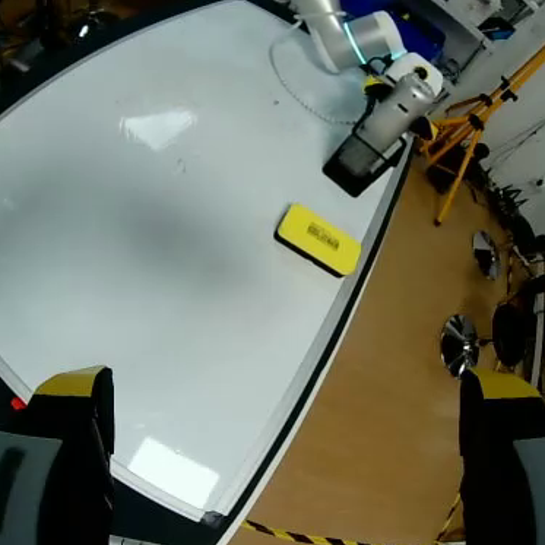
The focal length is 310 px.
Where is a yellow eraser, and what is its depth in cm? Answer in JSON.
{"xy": [319, 241], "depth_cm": 38.4}
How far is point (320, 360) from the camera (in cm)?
35.0
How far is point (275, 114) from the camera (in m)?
0.485
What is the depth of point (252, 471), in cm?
26.4
